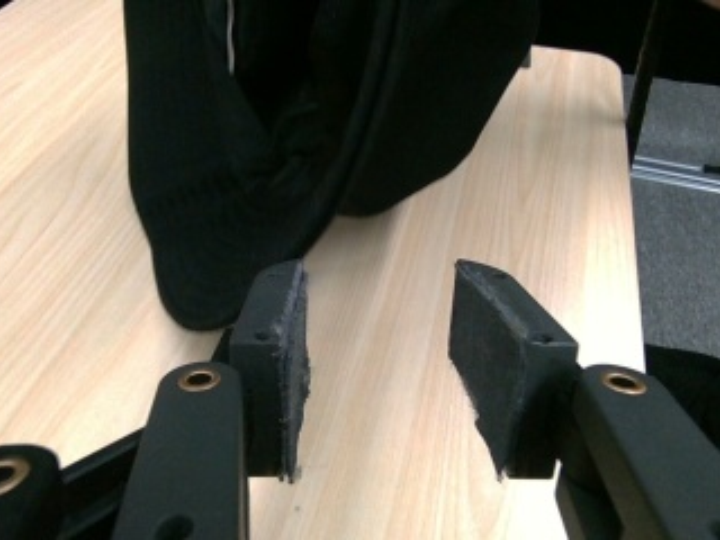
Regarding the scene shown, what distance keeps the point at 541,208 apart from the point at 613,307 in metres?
0.078

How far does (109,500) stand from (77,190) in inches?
12.37

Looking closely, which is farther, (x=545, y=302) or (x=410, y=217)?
(x=410, y=217)

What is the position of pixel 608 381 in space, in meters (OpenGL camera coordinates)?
(0.036, -0.016, -0.072)

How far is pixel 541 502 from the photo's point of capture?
210 millimetres

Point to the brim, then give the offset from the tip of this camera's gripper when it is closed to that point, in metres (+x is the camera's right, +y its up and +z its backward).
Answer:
(196, 282), offset (-0.096, 0.001, -0.155)

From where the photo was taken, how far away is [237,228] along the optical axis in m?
0.295

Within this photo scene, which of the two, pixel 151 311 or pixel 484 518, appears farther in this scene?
pixel 151 311

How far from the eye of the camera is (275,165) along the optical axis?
0.326 m

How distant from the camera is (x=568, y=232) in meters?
0.305

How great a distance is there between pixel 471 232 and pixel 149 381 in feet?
0.658

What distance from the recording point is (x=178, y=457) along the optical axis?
0.182 ft

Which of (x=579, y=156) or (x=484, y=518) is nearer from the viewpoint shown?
(x=484, y=518)

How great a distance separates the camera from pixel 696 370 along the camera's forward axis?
0.347 m

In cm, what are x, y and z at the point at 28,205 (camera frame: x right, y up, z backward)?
(-22.0, 4.2, -31.1)

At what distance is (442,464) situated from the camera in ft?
0.718

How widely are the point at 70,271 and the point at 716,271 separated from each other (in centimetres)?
127.6

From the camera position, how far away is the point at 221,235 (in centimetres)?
29.2
